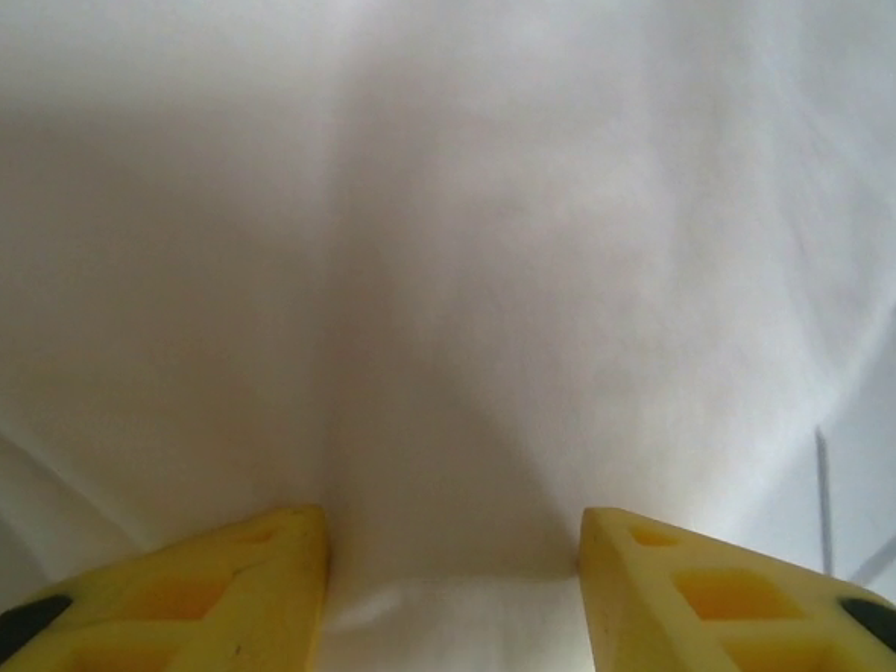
- Determine the left-right offset of the folded white t-shirt at pixel [462, 222] from the fingertips. Tell me briefly.
- For the folded white t-shirt at pixel [462, 222]: 2 mm right.
- How far past the fingertips, in the pointing direction, is the folded white t-shirt at pixel [462, 222]? Tell me briefly.
- Estimated 52 mm.
